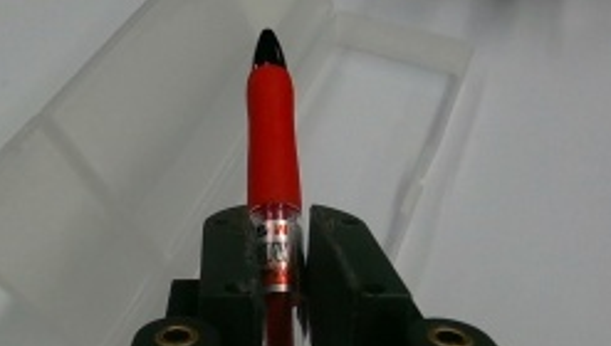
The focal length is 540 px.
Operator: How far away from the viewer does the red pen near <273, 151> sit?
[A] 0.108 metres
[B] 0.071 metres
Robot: [A]
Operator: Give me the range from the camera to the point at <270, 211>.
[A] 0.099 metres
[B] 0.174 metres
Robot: [A]
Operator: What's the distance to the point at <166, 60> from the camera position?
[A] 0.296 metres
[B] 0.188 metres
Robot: [B]
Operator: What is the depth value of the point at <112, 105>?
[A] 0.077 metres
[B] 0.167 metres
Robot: [B]
